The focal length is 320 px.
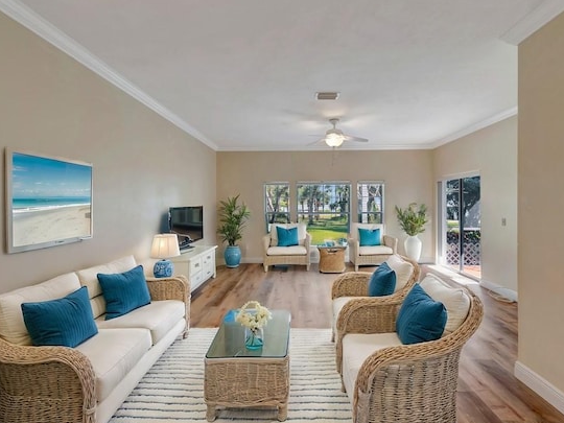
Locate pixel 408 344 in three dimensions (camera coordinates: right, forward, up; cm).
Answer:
(81, 200, -85)

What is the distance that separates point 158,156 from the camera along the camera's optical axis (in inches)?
178

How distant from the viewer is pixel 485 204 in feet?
17.1

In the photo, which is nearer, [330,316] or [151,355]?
[151,355]

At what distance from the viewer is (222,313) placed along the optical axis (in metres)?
4.15

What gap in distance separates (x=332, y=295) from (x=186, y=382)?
5.04 ft

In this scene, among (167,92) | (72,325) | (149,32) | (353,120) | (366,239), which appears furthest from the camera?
(366,239)

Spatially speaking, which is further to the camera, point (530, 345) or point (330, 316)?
point (330, 316)

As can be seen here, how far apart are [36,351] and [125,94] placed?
286cm

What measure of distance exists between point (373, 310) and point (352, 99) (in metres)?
2.77

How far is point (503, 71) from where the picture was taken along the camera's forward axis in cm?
322

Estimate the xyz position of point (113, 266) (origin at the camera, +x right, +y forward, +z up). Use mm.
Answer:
(-1595, 3056, -524)

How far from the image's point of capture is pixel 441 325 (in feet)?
6.29

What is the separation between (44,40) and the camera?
2.54 meters

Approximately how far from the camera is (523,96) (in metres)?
2.44

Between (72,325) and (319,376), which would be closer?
(72,325)

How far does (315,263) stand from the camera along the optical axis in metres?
7.41

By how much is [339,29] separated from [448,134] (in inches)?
184

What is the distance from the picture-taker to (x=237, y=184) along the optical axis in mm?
7655

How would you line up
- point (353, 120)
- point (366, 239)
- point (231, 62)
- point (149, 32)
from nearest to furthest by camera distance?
point (149, 32)
point (231, 62)
point (353, 120)
point (366, 239)

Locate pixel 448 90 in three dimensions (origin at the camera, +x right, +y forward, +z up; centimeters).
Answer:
(203, 377, 147)

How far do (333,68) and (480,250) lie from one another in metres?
4.25

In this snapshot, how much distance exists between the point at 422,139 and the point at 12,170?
22.1 feet
